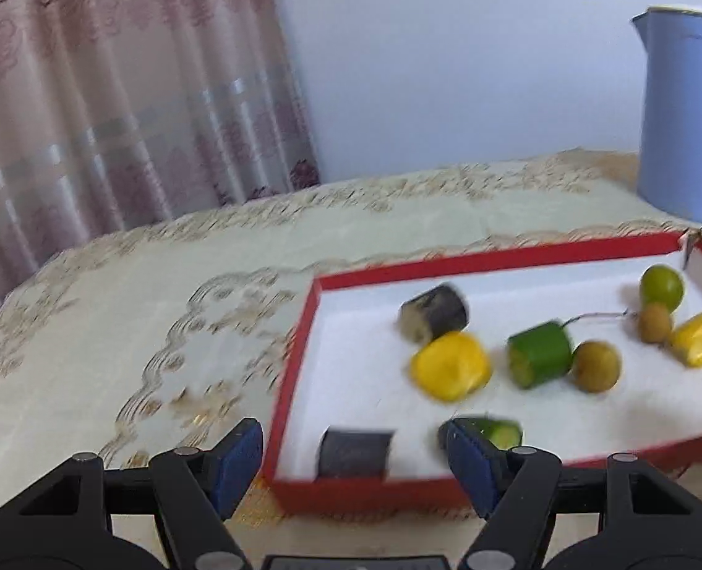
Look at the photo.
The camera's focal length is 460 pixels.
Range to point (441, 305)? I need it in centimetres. Looks like 29.0 centimetres.
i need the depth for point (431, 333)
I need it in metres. About 0.284 metres.
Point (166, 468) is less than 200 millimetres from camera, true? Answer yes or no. Yes
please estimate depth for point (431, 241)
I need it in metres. 0.449 metres from the camera.
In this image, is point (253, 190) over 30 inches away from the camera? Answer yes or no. Yes
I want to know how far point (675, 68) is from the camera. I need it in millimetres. Maybe 347 millimetres.
